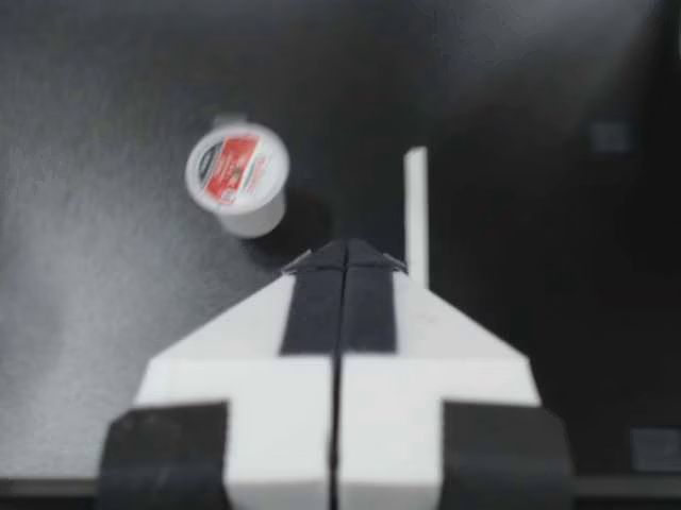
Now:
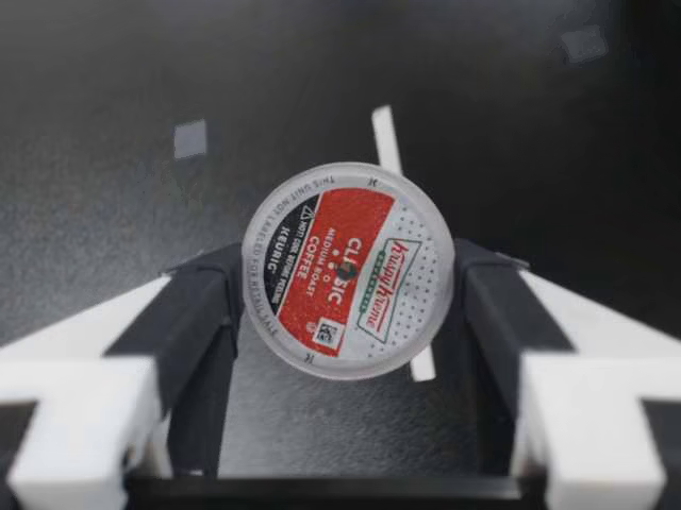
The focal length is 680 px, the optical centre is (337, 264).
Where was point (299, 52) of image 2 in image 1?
[355, 62]
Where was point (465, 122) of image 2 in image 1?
[501, 177]
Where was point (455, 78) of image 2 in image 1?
[500, 130]
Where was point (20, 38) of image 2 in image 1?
out of view
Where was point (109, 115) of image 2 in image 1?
[152, 78]
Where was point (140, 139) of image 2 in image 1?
[182, 113]
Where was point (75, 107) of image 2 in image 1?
[118, 61]
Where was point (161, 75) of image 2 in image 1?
[212, 50]
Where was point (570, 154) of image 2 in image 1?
[591, 233]
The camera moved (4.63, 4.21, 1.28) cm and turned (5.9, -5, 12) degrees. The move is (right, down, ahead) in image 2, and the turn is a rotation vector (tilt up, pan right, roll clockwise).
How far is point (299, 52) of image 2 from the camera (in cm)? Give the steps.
Same point in image 1: (355, 62)
Lens distortion: small
Without the rotation = (355, 62) rotated by (-5.9, 5, -12) degrees = (379, 130)
Parallax in x = 379 - 299 = 80 px
Pixels from centre = 379 - 337 = 42 px
Depth = (focal length · move right - pixels from centre · move ahead) / parallax = (680 · 4.63 - 42 · 1.28) / 80 = (3148.4 - 53.76) / 80 = 3094.64 / 80 = 38.7 cm
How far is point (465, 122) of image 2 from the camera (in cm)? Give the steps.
Same point in image 1: (501, 177)
Lens distortion: small
Without the rotation = (501, 177) rotated by (-5.9, 5, -12) degrees = (548, 207)
Parallax in y = 207 - 122 = 85 px
Pixels from centre = 207 - 264 = -57 px
Depth = (focal length · move down - pixels from centre · move ahead) / parallax = (680 · 4.21 - (-57) · 1.28) / 85 = (2862.8 - (-72.96)) / 85 = 2935.76 / 85 = 34.5 cm
